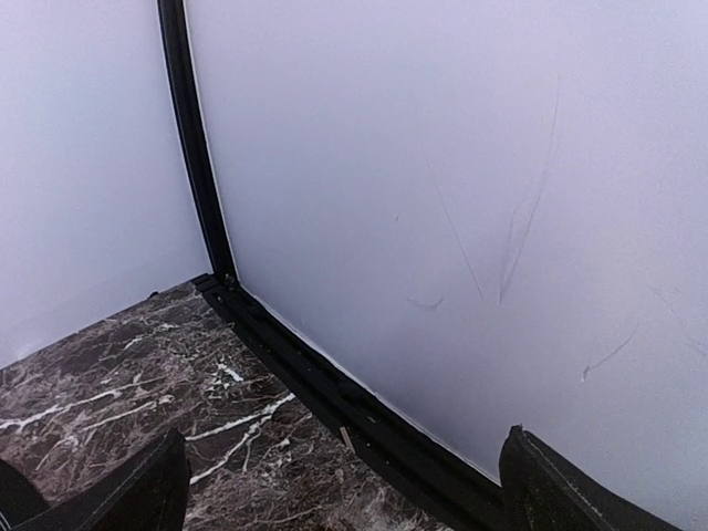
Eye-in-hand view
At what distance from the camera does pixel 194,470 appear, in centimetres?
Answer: 25.7 cm
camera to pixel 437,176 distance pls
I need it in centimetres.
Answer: 21.4 cm
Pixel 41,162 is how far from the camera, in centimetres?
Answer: 37.4 cm
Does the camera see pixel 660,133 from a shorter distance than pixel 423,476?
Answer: yes
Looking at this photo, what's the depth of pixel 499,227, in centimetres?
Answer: 19.3 cm
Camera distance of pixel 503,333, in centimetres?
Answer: 21.7 cm
